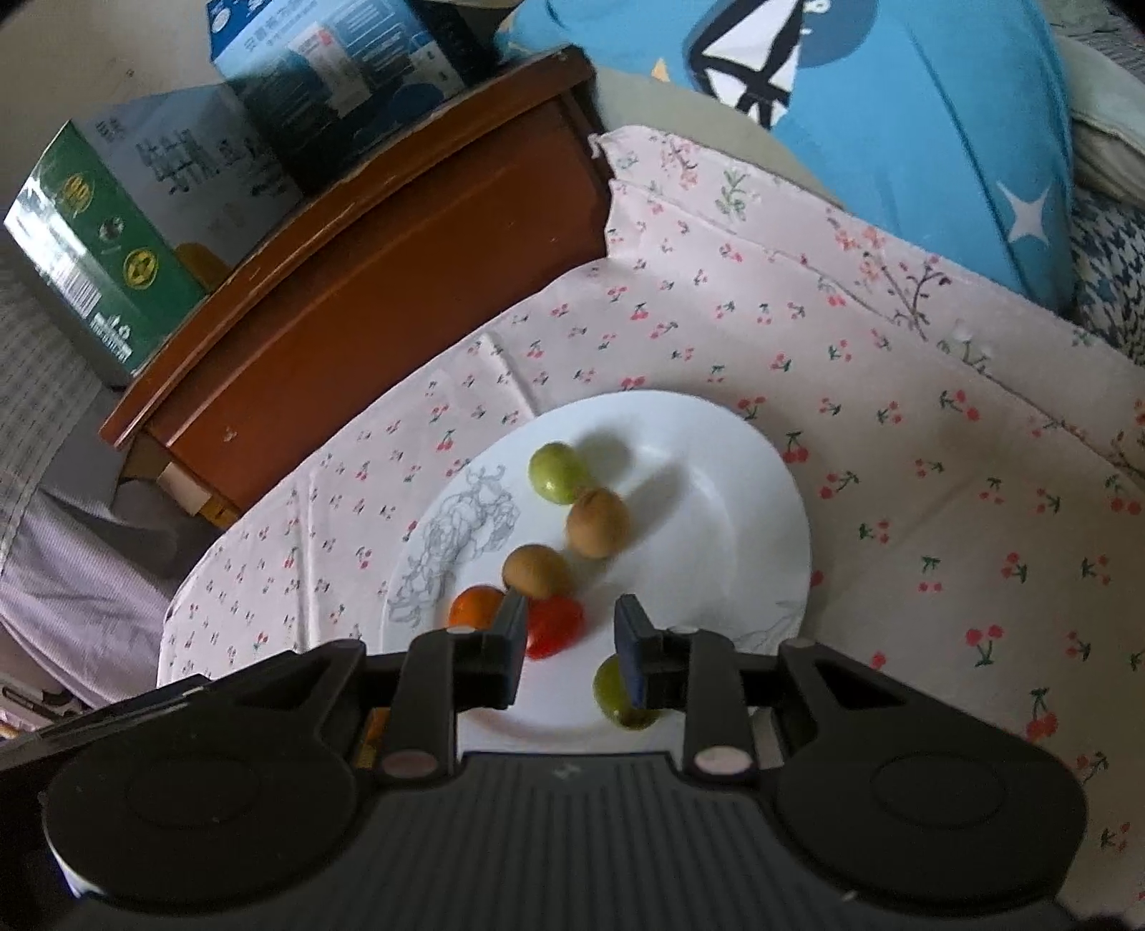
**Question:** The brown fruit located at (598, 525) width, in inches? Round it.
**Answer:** 1 in.

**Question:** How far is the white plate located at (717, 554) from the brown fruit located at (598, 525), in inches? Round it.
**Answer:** 2 in.

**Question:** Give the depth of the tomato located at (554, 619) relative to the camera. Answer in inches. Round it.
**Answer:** 8 in.

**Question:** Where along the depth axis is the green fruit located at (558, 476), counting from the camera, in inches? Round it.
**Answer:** 10 in.

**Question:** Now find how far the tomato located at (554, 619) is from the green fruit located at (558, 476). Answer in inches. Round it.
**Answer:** 3 in.

